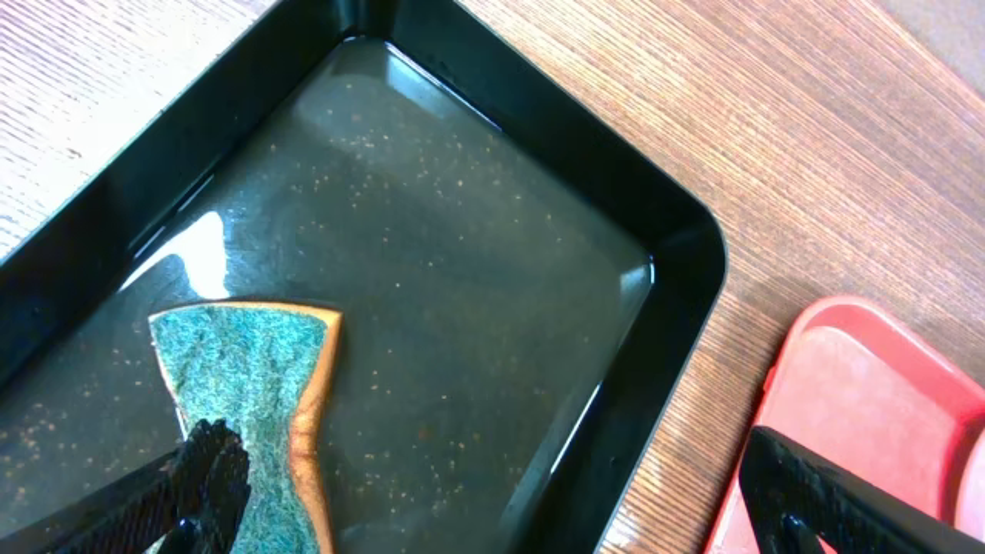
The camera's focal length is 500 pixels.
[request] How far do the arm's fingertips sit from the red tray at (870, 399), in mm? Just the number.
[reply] 257
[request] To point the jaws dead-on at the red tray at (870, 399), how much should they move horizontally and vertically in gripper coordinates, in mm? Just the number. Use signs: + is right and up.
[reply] [197, -97]
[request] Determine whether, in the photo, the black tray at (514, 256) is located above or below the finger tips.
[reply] above
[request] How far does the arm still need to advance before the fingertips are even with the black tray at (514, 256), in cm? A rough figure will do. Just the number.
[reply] 12
